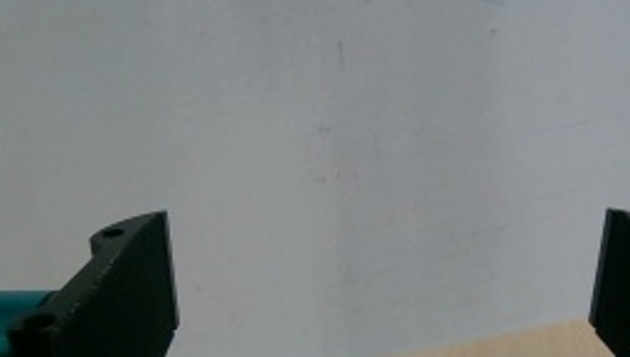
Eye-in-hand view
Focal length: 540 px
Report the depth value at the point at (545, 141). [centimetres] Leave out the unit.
30.8
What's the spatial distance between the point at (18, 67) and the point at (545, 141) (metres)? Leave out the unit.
0.285
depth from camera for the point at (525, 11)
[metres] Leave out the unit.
0.294
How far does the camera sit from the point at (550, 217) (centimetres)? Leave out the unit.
31.6
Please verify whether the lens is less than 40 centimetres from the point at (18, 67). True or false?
true
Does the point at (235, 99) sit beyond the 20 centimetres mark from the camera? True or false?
true
